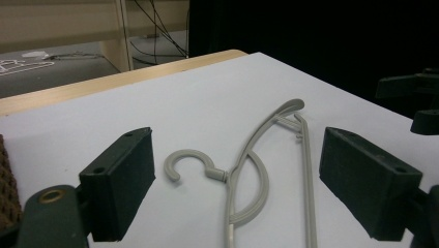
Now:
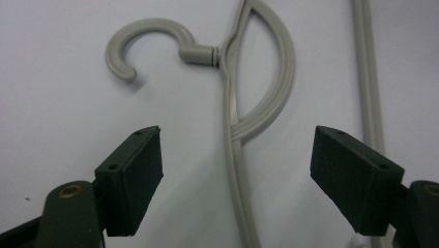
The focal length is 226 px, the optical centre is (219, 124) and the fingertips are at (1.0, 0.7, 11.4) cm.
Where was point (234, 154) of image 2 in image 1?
[229, 231]
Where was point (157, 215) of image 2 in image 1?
out of view
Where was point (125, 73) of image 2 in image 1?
[174, 176]
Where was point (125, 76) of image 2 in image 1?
[173, 177]
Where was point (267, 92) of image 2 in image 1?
[252, 201]
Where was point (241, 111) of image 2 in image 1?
[236, 209]
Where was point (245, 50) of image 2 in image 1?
[242, 175]
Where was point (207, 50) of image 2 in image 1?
[221, 172]
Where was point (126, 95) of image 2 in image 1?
[170, 188]
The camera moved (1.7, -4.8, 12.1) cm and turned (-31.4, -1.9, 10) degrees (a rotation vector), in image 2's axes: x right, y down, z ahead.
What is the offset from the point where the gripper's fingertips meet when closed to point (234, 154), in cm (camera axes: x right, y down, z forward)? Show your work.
Same point in image 1: (229, 231)
Lens distortion: small
With the camera's turn undone = (229, 231) rotated by (31.4, 1.9, -10) degrees = (242, 97)
Disparity in y = 97 - 154 = -57 px
Pixels from centre = 97 - 124 = -27 px
Depth = (focal length · move down - pixels from centre · move ahead) / disparity = (226 · (-4.8) - (-27) · 12.1) / (-57) = (-1084.8 - (-326.7)) / (-57) = -758.1 / (-57) = 13.3 cm
Right of the camera = (x - centre x) · depth / focal length = (234 - 219) · 13.3 / 226 = 0.9 cm
Down from the camera = (y - centre y) · depth / focal length = (154 - 124) · 13.3 / 226 = 1.8 cm
Offset = (right, down, depth) - fingertips = (0.9, 1.8, 13.3) - (1.0, 0.7, 11.4) = (-0.1, 1.1, 1.9) cm
Is that point where the fingertips would close? maybe
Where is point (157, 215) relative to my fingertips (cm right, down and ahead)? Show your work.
Same point in image 1: out of view, so can't triangulate
Estimated depth ≈ 13.1 cm
Right of the camera = (x - centre x) · depth / focal length = (157 - 219) · 13.1 / 226 = -3.6 cm
Down from the camera = (y - centre y) · depth / focal length = (215 - 124) · 13.1 / 226 = 5.3 cm
Offset = (right, down, depth) - fingertips = (-3.6, 5.3, 13.1) - (1.0, 0.7, 11.4) = (-4.6, 4.6, 1.7) cm
Is that point where the fingertips would close? no
